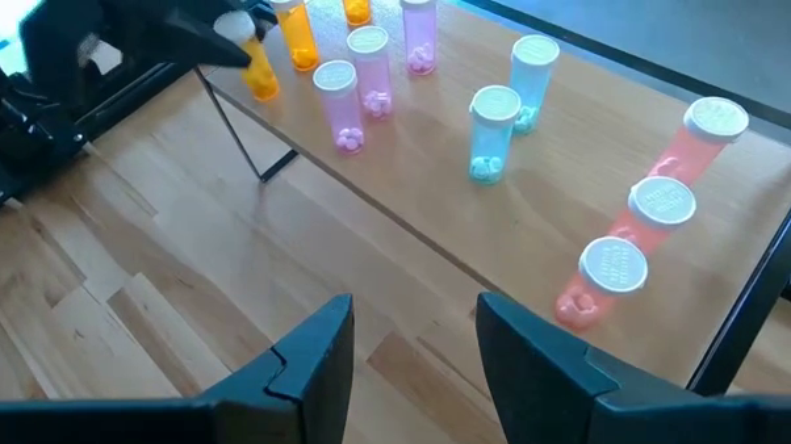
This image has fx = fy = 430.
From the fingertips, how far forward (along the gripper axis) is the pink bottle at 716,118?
124 millimeters
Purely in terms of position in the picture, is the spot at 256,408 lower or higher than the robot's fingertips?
lower
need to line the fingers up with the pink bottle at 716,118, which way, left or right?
right
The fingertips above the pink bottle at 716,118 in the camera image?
no
